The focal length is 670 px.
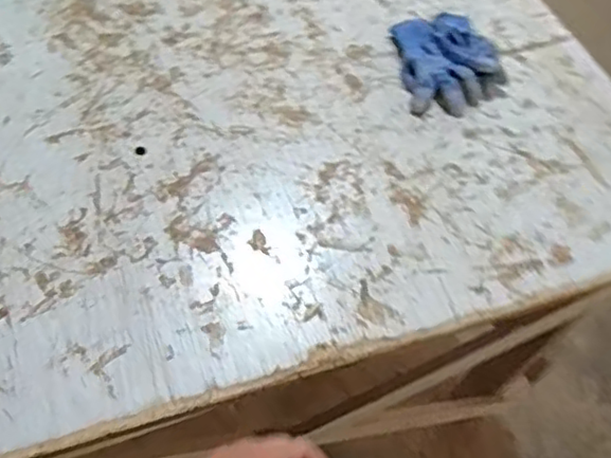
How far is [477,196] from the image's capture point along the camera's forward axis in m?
0.85

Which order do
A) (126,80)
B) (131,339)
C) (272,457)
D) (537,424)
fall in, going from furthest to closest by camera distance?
(537,424)
(126,80)
(131,339)
(272,457)

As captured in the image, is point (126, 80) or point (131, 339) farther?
point (126, 80)

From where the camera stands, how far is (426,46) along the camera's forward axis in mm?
957

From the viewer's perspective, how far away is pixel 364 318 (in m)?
0.73

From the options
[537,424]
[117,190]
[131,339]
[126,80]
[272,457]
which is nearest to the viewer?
[272,457]

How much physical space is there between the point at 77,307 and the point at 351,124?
42.5 centimetres

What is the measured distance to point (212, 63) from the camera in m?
0.94

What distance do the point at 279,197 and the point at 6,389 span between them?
36.8 cm

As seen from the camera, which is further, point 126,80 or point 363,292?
point 126,80

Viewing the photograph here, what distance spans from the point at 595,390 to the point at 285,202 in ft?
3.68

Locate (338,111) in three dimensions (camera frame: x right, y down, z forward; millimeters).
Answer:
(45, -160, 907)

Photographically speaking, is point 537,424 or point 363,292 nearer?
point 363,292

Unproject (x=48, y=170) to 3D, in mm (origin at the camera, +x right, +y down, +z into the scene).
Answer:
(-318, -72, 810)

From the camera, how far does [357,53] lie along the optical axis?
3.208ft

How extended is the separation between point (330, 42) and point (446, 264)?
39.9 centimetres

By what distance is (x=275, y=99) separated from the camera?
0.91m

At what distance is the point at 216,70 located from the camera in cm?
93.4

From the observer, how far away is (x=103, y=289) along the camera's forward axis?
2.366 ft

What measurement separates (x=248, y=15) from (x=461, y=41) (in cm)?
32.4

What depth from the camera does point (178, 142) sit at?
0.85m

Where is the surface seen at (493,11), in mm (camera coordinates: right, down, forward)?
(301, -349, 1069)

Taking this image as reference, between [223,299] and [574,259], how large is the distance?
0.42 meters
